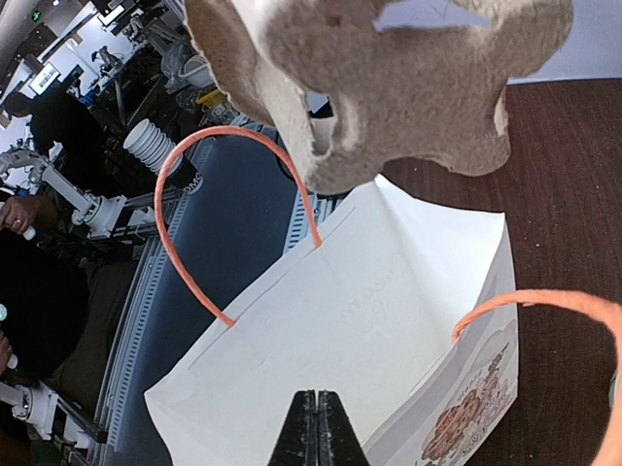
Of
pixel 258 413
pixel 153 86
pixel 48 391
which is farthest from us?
pixel 153 86

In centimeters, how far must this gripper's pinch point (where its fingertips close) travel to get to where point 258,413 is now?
12.7

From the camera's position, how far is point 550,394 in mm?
295

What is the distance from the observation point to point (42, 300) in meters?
0.67

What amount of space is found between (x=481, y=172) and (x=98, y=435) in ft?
2.72

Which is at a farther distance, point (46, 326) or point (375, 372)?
point (46, 326)

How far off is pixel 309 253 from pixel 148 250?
70.3 cm

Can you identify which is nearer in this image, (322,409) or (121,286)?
(322,409)

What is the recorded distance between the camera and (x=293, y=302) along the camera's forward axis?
8.51 inches

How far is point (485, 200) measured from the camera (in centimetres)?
46.3

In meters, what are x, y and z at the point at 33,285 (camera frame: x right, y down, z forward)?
(-0.772, 0.152, 0.663)

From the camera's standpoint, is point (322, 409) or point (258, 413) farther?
point (258, 413)

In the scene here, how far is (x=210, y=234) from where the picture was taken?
0.70 metres

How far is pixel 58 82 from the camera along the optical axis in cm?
237.1

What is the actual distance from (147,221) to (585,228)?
3.139 feet

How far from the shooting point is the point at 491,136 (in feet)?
0.23

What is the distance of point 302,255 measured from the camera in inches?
8.71

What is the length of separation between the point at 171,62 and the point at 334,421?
3.432ft

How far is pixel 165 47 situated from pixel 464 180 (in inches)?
37.27

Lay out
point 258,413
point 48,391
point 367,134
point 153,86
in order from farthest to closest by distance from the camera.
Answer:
point 153,86 → point 48,391 → point 258,413 → point 367,134

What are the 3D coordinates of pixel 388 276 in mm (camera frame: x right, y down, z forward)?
(51, 32, 226)

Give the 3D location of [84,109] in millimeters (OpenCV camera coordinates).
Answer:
(-1919, -1004, 2135)

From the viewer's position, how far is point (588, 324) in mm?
309

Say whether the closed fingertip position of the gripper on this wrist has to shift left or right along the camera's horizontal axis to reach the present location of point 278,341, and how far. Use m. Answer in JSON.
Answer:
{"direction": "left", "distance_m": 0.026}

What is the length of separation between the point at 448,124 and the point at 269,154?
70.9 centimetres

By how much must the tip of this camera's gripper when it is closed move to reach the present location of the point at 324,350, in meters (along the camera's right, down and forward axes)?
(0.004, 0.028, 0.124)

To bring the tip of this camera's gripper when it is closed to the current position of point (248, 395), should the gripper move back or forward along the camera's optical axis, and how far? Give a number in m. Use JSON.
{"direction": "forward", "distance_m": 0.101}
